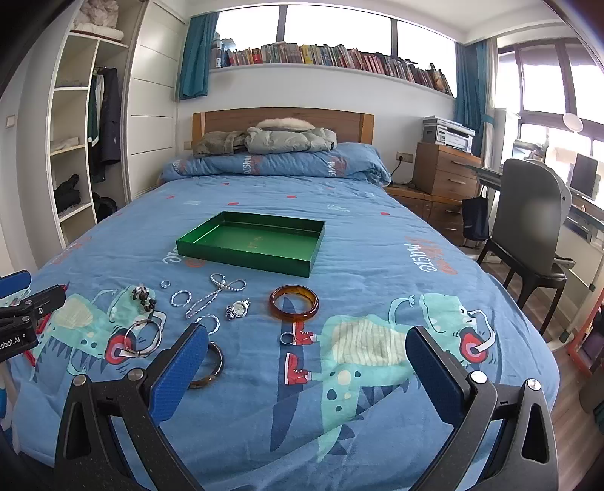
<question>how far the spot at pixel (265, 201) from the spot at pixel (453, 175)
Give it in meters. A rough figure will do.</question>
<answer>Somewhere around 1.59m.</answer>
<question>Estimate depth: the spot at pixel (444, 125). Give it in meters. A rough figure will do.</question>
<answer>It's about 1.45m away.</answer>
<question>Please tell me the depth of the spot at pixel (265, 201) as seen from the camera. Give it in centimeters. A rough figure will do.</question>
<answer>Its depth is about 87cm.</answer>
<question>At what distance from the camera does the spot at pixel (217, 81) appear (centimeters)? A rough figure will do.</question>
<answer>About 151cm.</answer>
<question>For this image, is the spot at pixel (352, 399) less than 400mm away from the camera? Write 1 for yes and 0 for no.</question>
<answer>1</answer>
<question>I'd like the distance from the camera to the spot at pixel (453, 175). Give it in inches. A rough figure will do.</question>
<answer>I'd say 61in.</answer>
